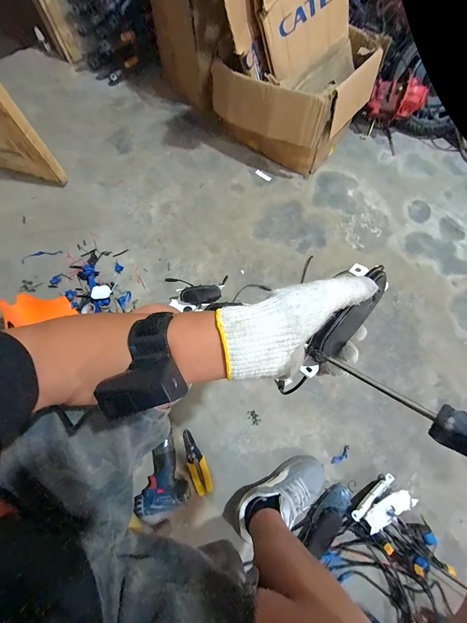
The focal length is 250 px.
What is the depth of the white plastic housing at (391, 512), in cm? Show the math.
Opposite edges: (370, 534), (418, 499)
True span parallel to the image plane ≈ 15.0 cm
Span in the image = √((418 − 370)² + (534 − 499)²) = 59 px
Distance = focal length × true span / span in the image = 250 × 15.0 / 59 = 63.6 cm
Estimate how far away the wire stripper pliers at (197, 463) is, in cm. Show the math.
Opposite edges: (184, 430), (207, 494)
True span parallel to the image plane ≈ 19.0 cm
Span in the image = √((207 − 184)² + (494 − 430)²) = 68 px
Distance = focal length × true span / span in the image = 250 × 19.0 / 68 = 69.9 cm
